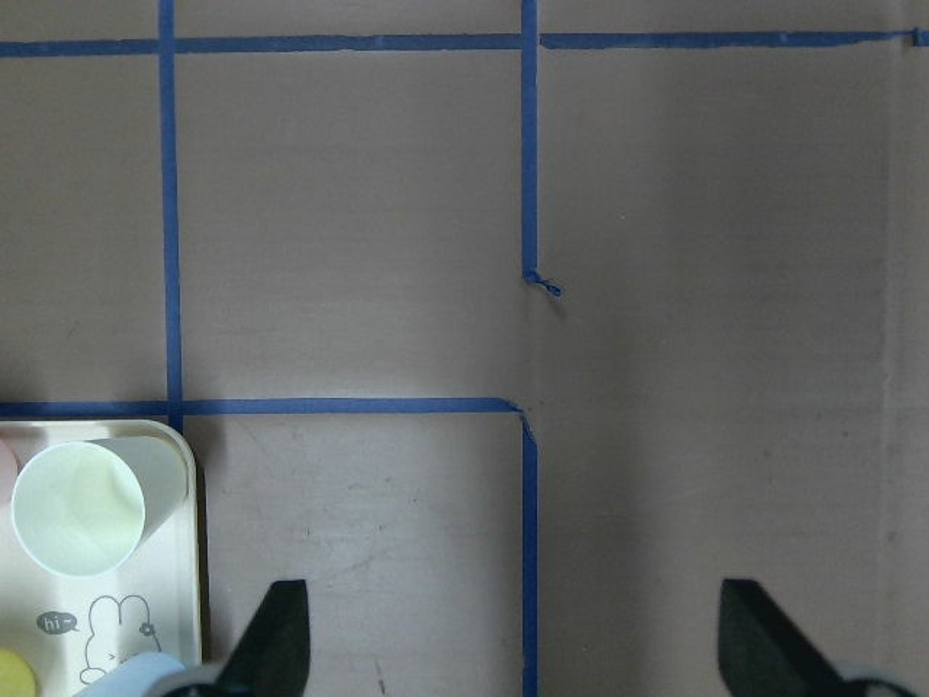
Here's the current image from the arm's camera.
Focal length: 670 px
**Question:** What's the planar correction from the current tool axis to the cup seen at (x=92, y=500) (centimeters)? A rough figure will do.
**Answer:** You'd move 26 centimeters left and 7 centimeters down.

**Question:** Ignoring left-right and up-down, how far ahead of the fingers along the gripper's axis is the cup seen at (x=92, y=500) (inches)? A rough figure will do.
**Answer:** 11 inches forward.

